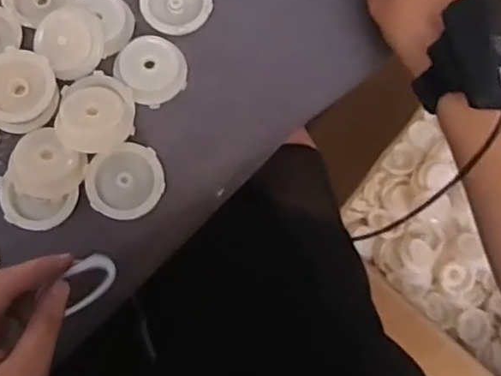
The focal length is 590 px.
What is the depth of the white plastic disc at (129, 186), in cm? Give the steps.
Edge pixels: (83, 181), (165, 181)
Actual size ≈ 5.7 cm
Apparent size = 165 - 83 = 82 px
Depth = focal length * actual size / apparent size = 590 * 5.7 / 82 = 41.0 cm
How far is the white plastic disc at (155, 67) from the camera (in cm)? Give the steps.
Edge pixels: (130, 41), (174, 97)
Actual size ≈ 5.3 cm
Apparent size = sqrt((174 - 130)^2 + (97 - 41)^2) = 71 px
Depth = focal length * actual size / apparent size = 590 * 5.3 / 71 = 44.0 cm
